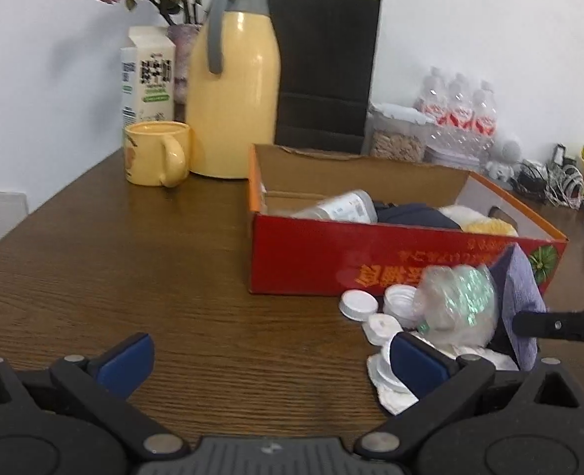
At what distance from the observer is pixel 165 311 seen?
10.54 inches

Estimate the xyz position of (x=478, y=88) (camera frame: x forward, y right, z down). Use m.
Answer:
(0.717, 0.425, -0.338)

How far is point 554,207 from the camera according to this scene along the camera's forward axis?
70.3 cm

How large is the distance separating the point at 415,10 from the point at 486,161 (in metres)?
0.369

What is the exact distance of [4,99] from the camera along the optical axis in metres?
0.683

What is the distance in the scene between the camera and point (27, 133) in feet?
2.399

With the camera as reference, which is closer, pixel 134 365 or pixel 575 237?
pixel 134 365

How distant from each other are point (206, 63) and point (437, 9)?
0.533 meters

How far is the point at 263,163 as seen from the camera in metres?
0.477

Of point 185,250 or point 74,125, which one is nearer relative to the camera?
point 185,250

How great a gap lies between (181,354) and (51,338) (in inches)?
3.91

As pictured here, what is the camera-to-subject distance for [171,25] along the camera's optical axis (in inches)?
21.95

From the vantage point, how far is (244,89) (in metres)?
0.492

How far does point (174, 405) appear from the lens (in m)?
0.192

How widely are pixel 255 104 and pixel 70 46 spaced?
0.527m

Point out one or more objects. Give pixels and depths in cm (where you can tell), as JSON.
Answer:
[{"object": "crumpled clear plastic bag", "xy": [454, 300]}, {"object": "yellow mug", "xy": [154, 153], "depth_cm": 46.7}, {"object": "yellow thermos", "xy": [233, 95], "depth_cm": 49.1}, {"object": "box", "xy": [374, 260], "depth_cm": 29.2}, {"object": "black paper bag", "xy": [327, 66], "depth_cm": 60.9}, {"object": "white paper doily", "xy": [394, 389]}]

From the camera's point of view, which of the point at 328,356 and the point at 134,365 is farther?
the point at 328,356

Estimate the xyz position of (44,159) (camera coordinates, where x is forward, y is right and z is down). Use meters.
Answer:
(0.765, -0.615, -0.199)
